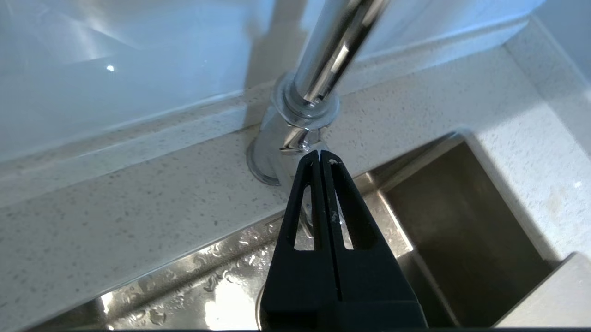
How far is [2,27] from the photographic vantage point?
6.30 inches

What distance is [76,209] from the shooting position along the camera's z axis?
274 millimetres

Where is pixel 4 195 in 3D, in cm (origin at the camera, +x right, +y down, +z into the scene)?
(-25.3, 2.2, 25.6)

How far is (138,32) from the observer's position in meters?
0.202

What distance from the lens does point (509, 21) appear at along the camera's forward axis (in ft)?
1.384

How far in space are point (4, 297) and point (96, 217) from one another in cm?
8.4

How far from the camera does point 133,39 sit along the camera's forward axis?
20.4 cm

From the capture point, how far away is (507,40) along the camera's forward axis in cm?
44.3

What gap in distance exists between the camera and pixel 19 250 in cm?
25.1

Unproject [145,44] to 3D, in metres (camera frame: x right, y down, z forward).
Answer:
(-0.108, -0.089, 0.212)

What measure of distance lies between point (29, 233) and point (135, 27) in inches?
8.07

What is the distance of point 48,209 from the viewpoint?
0.879 ft

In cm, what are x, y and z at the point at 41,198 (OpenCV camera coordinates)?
(-23.2, 2.6, 26.9)

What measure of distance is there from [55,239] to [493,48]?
0.606 m

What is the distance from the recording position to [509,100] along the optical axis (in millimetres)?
437
